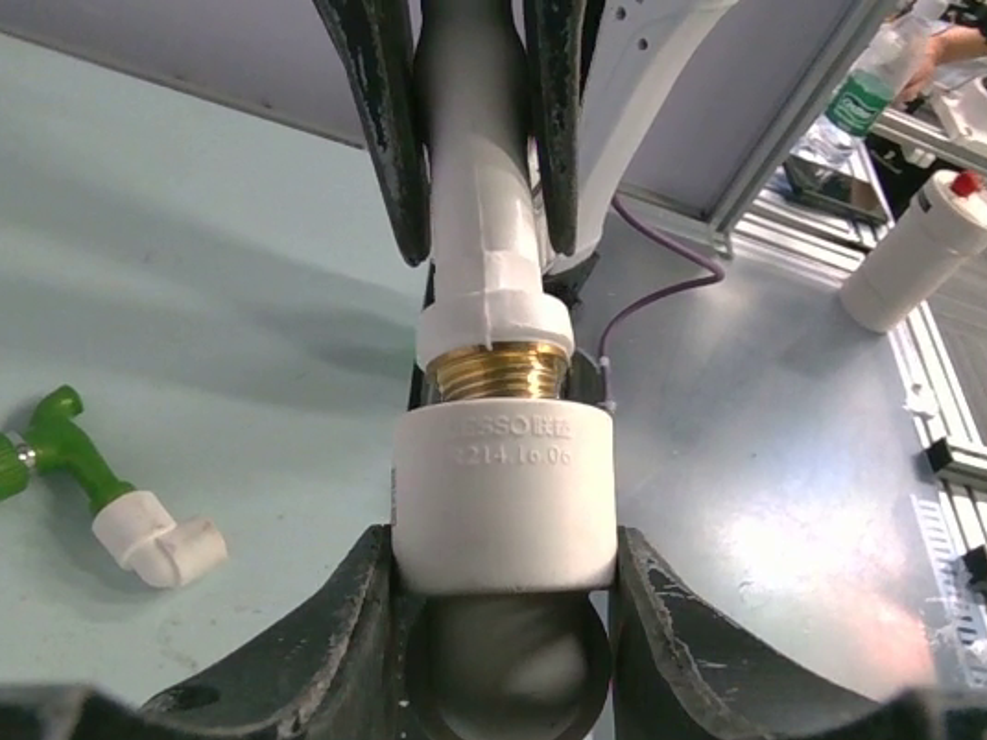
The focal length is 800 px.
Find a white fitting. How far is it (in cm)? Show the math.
Position in the image: (163, 549)
Edges: (98, 514), (212, 567)
Span in the image = sqrt((212 - 98)^2 + (567 - 514)^2) = 126 px
True span ≈ 6.8 cm
Depth = focal length * true span / span in the image = 800 * 6.8 / 126 = 43.2 cm
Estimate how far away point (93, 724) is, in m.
0.039
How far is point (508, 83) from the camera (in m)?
0.139
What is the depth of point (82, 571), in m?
0.449
